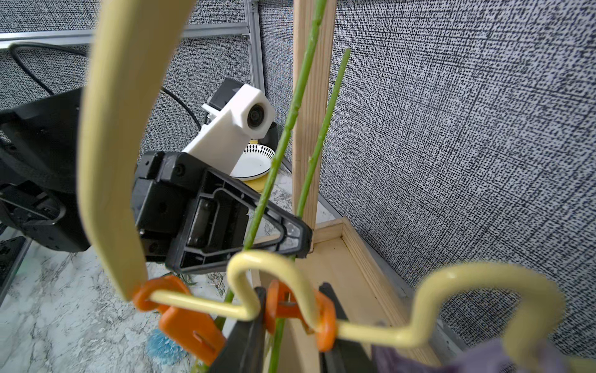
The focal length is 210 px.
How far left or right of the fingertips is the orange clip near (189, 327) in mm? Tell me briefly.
Close to 55 mm left.

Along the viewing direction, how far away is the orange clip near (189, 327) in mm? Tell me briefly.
It's 111 mm away.

